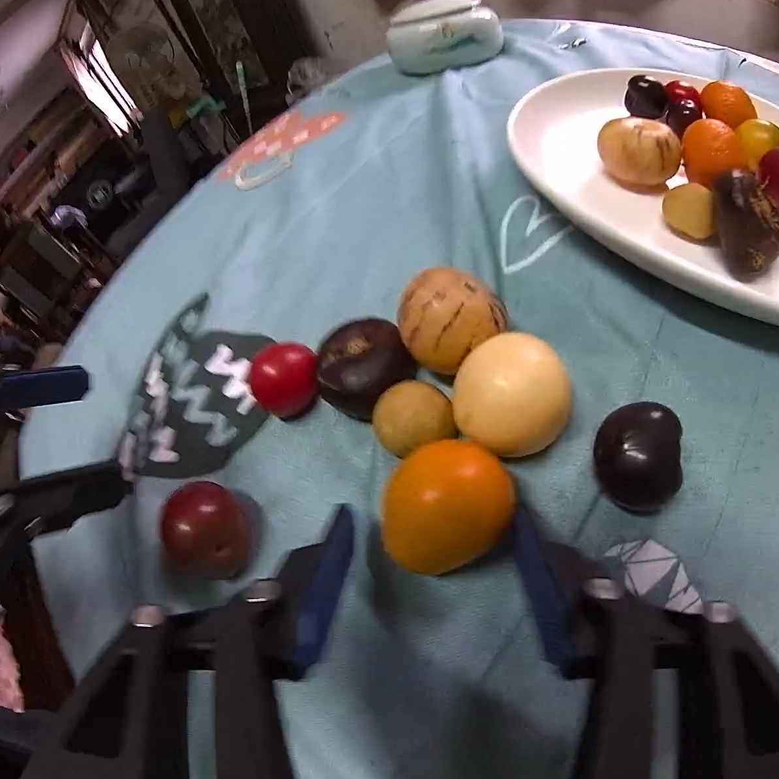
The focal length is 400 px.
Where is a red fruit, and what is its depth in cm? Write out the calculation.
Location: (284, 389)
Edges: (283, 342), (283, 417)
Apparent size = 417 - 342 = 75 px
Real size ≈ 3.1 cm
Distance from the camera = focal length * real size / apparent size = 400 * 3.1 / 75 = 16.5 cm
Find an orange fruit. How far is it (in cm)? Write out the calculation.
Location: (448, 499)
Edges: (382, 507), (513, 507)
Apparent size = 513 - 382 = 131 px
Real size ≈ 3.7 cm
Distance from the camera = focal length * real size / apparent size = 400 * 3.7 / 131 = 11.3 cm
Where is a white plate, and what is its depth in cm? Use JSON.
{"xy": [554, 125], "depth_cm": 19.3}
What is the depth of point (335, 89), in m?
0.367
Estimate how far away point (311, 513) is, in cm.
14.4
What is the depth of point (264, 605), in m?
0.071
